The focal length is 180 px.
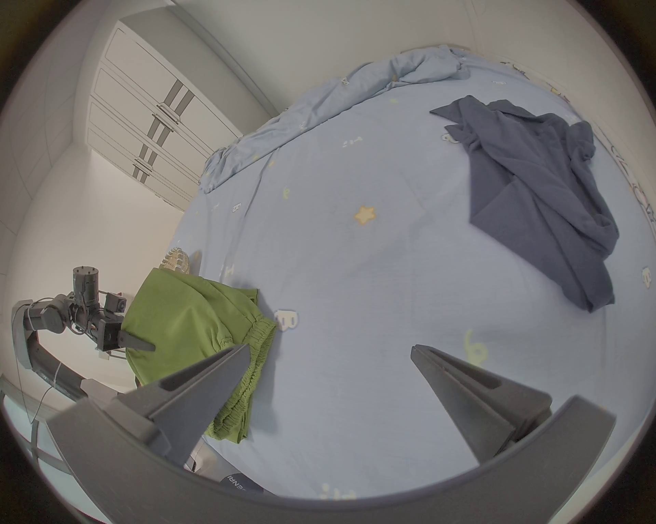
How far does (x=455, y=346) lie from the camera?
143 mm

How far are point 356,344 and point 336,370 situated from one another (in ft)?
0.133

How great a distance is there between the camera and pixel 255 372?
21.8 cm

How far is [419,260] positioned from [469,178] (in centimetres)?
15.7

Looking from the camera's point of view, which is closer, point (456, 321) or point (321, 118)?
point (456, 321)

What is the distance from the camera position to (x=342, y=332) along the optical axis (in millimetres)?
208

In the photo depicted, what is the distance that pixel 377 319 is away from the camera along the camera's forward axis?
0.195m

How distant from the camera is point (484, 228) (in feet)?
0.550

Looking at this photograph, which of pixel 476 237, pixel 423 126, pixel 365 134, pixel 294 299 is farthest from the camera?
pixel 365 134

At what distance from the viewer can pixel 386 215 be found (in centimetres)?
24.6

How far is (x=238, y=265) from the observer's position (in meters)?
0.373

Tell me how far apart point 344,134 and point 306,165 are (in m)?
0.136

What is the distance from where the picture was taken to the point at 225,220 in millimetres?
523

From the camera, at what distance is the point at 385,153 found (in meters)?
0.303

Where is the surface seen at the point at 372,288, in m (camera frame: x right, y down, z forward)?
(0.055, 0.032, 0.213)

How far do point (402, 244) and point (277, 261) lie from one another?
8.41 inches

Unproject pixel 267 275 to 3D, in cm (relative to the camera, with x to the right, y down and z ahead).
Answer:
(-11.2, 2.4, 31.5)

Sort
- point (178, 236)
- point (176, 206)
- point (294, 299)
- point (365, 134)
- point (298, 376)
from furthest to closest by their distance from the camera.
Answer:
point (176, 206) > point (178, 236) > point (365, 134) > point (294, 299) > point (298, 376)

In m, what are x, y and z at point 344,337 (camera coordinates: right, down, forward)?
(0.021, 0.091, 0.203)

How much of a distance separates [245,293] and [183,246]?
2.190 feet

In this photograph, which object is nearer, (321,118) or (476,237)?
(476,237)

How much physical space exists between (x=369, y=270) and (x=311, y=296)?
0.298ft

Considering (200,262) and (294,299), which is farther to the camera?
(200,262)
